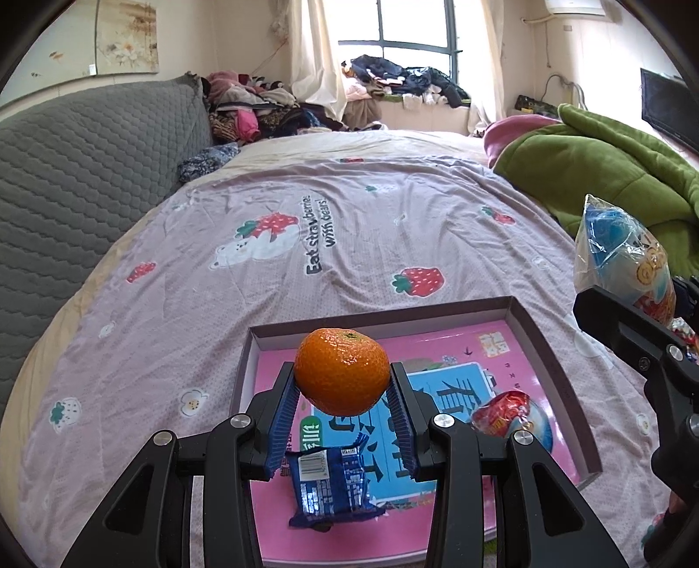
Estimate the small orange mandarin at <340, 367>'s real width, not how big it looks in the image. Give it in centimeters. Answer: 3.9
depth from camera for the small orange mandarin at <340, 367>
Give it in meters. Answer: 0.099
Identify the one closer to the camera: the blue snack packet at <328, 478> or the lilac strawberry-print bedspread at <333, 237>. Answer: blue snack packet
